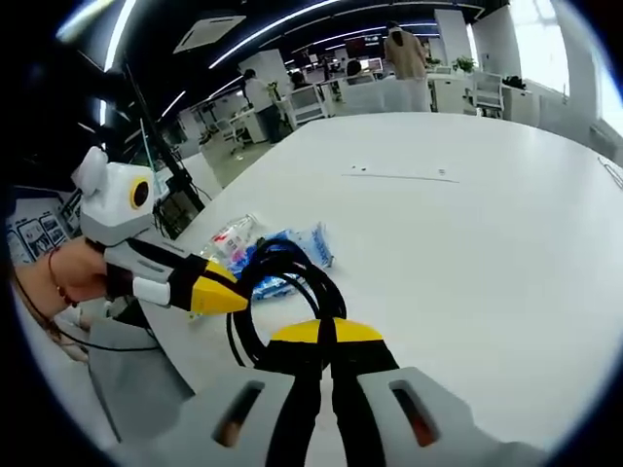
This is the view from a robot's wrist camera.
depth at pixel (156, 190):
504 mm.
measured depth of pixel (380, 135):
659 mm.
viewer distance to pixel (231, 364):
232 mm.
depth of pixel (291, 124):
3209 mm.
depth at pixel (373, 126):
746 mm.
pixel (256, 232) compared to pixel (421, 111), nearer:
Pixel (256, 232).
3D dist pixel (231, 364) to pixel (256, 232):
286 mm.
